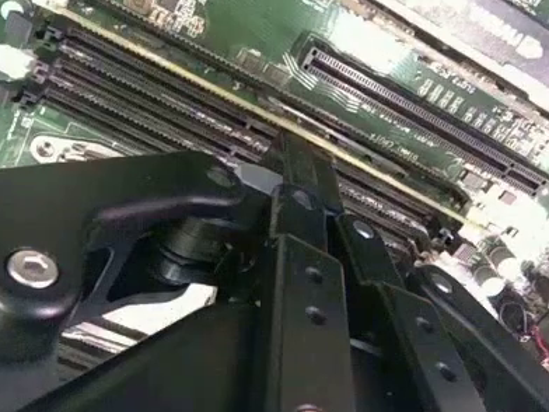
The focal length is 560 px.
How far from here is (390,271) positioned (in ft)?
0.38

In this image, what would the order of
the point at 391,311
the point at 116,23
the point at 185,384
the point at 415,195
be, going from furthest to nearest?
the point at 415,195 > the point at 116,23 > the point at 391,311 > the point at 185,384

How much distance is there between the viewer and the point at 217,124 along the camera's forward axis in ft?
0.58

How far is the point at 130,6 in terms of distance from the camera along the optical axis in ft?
0.52

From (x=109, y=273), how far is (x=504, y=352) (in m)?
0.07

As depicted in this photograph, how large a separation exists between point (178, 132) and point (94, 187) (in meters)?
0.09

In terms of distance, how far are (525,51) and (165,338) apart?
3.14 inches

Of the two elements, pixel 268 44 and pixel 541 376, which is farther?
pixel 268 44

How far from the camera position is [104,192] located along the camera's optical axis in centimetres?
9.0

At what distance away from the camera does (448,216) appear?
0.623 feet

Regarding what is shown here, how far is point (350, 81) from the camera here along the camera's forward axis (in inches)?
6.60

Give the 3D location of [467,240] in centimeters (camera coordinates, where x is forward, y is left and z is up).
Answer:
(18.5, -6.4, -1.1)

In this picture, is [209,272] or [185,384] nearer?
[185,384]

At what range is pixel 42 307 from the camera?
67mm

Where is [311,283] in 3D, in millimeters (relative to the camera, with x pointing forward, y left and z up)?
(91, -6, -13)

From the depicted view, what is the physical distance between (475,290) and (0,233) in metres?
0.18

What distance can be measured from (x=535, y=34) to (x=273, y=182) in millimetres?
63

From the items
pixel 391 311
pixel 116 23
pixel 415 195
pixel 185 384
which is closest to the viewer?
pixel 185 384

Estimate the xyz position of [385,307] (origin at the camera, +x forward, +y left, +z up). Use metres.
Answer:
(0.097, -0.019, -0.017)

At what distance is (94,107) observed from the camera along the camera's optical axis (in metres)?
0.17

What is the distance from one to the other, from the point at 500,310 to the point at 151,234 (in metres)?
0.16

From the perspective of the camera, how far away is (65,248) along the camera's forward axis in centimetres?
7.6
